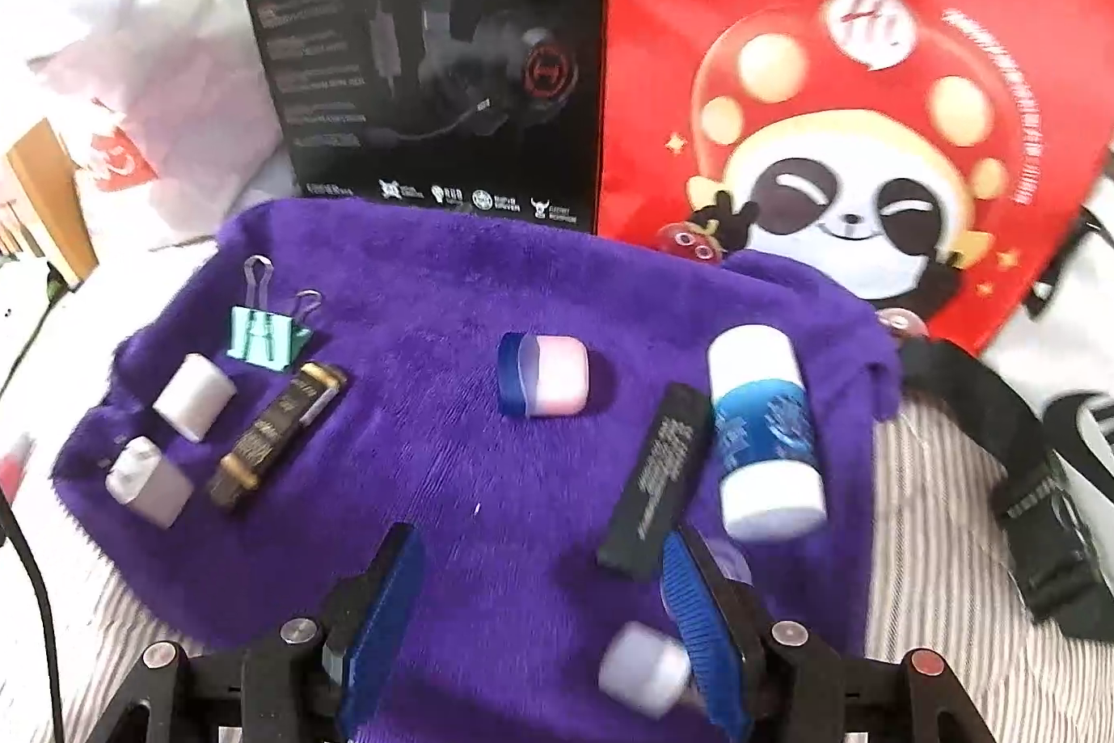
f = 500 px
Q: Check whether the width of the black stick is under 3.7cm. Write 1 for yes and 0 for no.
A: 1
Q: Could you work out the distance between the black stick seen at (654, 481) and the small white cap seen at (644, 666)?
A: 6.5cm.
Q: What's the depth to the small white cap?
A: 12.5cm.
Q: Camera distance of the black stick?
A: 16.8cm.
